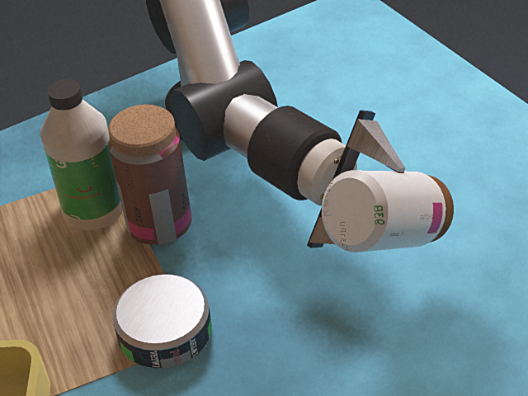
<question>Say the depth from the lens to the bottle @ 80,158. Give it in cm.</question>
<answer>90.3</answer>
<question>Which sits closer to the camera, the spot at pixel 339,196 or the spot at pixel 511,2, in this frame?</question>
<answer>spot at pixel 339,196</answer>
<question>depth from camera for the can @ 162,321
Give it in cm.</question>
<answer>83.4</answer>
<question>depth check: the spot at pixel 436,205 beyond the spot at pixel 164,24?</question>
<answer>Nope</answer>
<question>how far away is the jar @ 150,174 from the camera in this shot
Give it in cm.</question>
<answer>87.6</answer>
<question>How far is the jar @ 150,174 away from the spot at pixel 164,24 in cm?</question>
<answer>17.9</answer>
